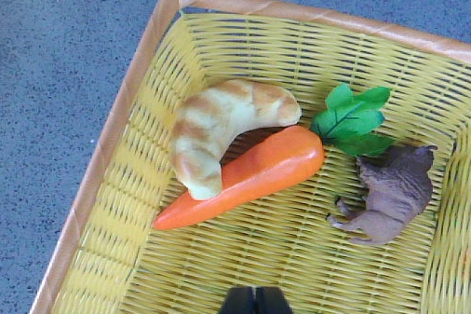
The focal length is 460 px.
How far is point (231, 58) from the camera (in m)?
0.366
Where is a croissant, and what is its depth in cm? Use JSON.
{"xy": [233, 107], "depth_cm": 33.9}
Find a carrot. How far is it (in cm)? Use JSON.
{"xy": [290, 155], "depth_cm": 33.4}
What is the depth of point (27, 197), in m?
0.375
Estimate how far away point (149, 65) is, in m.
0.332
